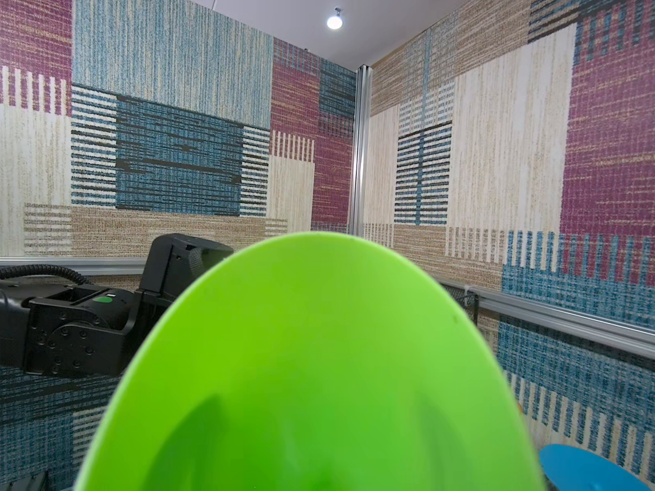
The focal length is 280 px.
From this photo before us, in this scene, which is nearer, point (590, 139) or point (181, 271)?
point (181, 271)

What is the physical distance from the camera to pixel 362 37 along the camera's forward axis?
0.720 meters

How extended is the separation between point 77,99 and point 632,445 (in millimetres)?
1047

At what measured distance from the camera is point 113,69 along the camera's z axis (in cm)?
52.6

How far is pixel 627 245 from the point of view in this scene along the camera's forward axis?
0.402 metres

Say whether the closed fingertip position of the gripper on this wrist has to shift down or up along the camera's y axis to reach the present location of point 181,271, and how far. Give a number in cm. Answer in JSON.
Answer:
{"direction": "up", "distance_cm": 2.8}

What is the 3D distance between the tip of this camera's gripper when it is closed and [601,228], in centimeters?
53.0

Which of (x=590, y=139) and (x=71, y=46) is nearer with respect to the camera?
(x=590, y=139)

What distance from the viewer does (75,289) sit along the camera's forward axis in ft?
0.793

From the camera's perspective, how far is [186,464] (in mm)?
79

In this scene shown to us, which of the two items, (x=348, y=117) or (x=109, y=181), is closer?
(x=109, y=181)

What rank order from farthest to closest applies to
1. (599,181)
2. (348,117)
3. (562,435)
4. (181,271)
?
1. (348,117)
2. (562,435)
3. (599,181)
4. (181,271)

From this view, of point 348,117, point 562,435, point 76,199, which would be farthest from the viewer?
point 348,117

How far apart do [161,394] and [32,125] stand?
0.674m

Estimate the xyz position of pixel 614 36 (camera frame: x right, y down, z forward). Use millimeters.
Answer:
(402, -275, 400)

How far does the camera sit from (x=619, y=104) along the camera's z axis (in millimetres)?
400

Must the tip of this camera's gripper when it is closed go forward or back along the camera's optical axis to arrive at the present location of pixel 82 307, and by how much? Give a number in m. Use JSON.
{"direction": "forward", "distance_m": 0.115}

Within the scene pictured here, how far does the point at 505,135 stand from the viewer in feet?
1.711

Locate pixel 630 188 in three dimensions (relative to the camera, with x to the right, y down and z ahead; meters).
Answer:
(0.417, -0.075, 0.397)

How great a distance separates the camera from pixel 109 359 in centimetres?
20.8

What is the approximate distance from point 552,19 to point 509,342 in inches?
20.49

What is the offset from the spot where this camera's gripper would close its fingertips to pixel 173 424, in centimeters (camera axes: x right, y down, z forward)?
(-3.6, -0.5, -2.3)

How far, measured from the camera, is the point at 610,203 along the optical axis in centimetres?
41.4

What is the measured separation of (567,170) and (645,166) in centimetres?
8.2

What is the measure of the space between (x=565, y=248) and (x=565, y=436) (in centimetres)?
28.9

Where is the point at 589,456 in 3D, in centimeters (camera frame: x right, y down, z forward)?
(23.4, 17.7, 25.8)

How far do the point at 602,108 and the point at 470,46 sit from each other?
0.272 metres
